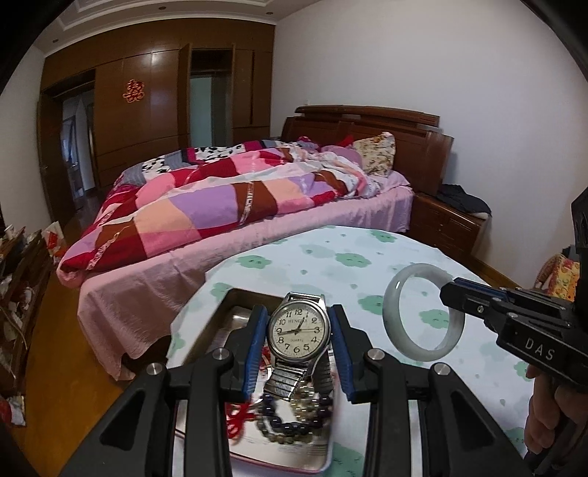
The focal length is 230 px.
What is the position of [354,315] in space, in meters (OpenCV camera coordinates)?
(0.087, 0.093, 0.321)

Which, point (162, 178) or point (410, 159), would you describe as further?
point (410, 159)

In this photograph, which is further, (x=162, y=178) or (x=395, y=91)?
(x=395, y=91)

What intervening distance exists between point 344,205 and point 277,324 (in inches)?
42.89

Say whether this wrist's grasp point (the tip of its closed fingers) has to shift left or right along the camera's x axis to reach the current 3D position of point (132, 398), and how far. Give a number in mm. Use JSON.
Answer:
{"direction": "left", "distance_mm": 54}

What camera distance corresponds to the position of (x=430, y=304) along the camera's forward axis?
13.06 inches

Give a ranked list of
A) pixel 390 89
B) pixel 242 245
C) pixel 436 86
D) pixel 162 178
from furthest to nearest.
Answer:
pixel 390 89
pixel 436 86
pixel 162 178
pixel 242 245

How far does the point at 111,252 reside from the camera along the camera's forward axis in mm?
574

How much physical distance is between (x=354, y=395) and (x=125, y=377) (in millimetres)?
1047

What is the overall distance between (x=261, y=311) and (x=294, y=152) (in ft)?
5.318

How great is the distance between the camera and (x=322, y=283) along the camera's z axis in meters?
0.381

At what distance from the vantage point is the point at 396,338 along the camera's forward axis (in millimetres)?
126

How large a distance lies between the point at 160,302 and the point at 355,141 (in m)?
1.798

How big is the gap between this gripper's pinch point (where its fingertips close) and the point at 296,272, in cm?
26.9

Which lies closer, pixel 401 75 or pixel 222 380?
pixel 222 380

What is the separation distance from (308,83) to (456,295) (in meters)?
3.049

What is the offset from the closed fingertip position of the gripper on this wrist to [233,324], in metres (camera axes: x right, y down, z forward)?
(-0.084, 0.062, 0.156)

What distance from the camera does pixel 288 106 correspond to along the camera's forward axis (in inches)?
107.31

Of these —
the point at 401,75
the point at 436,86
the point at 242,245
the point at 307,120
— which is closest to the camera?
the point at 242,245

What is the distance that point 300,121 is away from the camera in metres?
2.373

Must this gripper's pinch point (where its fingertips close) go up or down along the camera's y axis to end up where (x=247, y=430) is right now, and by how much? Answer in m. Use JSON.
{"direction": "down", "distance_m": 0.138}

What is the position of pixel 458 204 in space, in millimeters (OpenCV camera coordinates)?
(1077, -322, 1201)

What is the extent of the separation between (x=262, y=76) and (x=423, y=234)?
10.436ft

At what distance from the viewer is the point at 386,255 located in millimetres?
449

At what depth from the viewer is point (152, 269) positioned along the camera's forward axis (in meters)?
0.633

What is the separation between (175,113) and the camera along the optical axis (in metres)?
2.293

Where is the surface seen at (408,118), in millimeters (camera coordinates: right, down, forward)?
(881, -1063, 1393)
